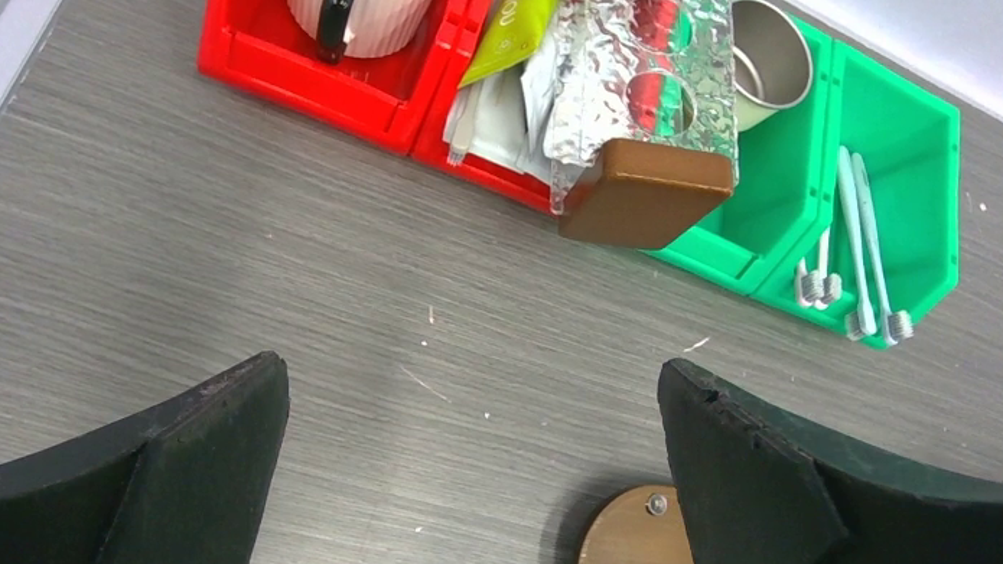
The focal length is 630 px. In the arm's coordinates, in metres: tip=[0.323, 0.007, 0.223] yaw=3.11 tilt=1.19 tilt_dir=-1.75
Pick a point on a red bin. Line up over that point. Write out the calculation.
Red bin: pixel (303, 80)
Going straight down, the gripper lands at: (348, 430)
Error right in the picture ≈ -0.041 m
Error up in the picture ≈ 0.179 m
Picture right, in the arm's axes = (cos(yaw), sin(yaw)) = (cos(3.11), sin(3.11)) = (-1.000, 0.032)
Picture up, in the arm's axes = (-sin(yaw), cos(yaw)) = (-0.032, -1.000)
Move = error right · picture right + error up · picture up = -0.041 · (-1.000, 0.032) + 0.179 · (-0.032, -1.000) = (0.035, -0.180) m
New position = tip + move = (0.323, 0.007) + (0.035, -0.180) = (0.358, -0.173) m
Length of the move = √(0.035² + (-0.180)²) = 0.183 m
Lined up already (within 0.02 m)? 0.183 ≥ 0.02, so no
